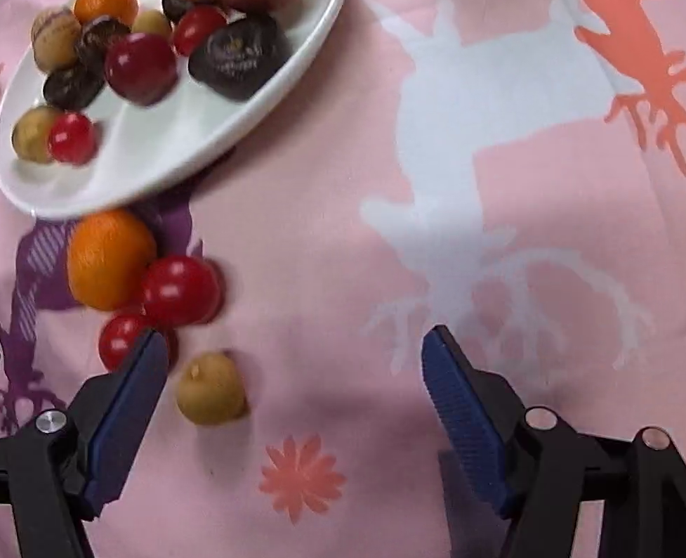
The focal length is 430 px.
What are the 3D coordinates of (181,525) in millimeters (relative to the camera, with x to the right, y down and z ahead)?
(-63, 106, 152)

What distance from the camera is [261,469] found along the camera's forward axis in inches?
6.02

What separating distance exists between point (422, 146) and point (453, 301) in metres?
0.065

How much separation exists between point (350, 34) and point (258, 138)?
0.241 ft

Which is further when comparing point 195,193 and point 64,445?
point 195,193

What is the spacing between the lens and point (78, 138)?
0.637 feet

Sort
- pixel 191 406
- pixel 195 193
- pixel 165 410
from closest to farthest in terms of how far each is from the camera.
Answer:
pixel 191 406
pixel 165 410
pixel 195 193

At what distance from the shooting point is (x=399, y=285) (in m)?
0.159

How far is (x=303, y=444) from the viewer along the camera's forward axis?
0.500ft

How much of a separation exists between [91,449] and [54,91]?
24.4cm

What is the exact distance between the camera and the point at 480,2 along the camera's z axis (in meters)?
0.179

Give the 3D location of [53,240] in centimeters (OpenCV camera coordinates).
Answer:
(-16.4, -1.8, 20.7)

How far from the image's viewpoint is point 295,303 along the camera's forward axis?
16.8cm

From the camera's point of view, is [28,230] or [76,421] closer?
[76,421]

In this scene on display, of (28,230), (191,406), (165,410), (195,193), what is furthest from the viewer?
(28,230)

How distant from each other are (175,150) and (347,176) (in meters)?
0.089

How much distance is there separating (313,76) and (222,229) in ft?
0.285

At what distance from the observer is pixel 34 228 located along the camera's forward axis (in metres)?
0.212

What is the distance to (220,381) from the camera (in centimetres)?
14.8

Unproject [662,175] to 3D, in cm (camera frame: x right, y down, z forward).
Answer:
(13.0, -3.6, 13.5)

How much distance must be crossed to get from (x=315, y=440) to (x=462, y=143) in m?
0.128

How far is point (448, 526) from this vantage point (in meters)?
0.133

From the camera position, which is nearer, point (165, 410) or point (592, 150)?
point (592, 150)
